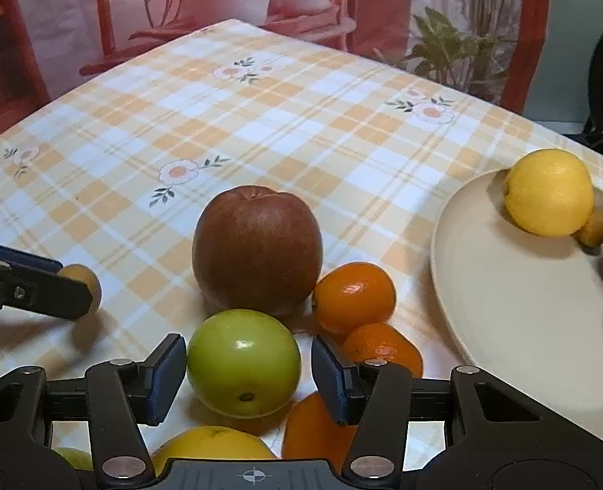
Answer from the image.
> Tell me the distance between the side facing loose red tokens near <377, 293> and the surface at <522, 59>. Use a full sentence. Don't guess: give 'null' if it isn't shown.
null
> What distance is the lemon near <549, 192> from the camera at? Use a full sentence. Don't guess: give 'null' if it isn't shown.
Looking through the camera, the lemon near <549, 192> is about 221mm away.
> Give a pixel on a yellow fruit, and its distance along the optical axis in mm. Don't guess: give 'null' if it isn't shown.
<212, 443>, 123mm
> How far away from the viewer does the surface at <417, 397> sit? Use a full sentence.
From where the picture was taken, the surface at <417, 397> is about 92mm away.
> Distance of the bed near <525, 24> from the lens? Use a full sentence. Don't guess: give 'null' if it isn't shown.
null
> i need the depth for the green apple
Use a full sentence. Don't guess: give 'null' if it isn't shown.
The green apple lies at roughly 155mm from the camera.
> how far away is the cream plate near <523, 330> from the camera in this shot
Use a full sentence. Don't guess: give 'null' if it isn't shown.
In this image, the depth of the cream plate near <523, 330> is roughly 203mm.
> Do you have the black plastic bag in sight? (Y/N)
N.
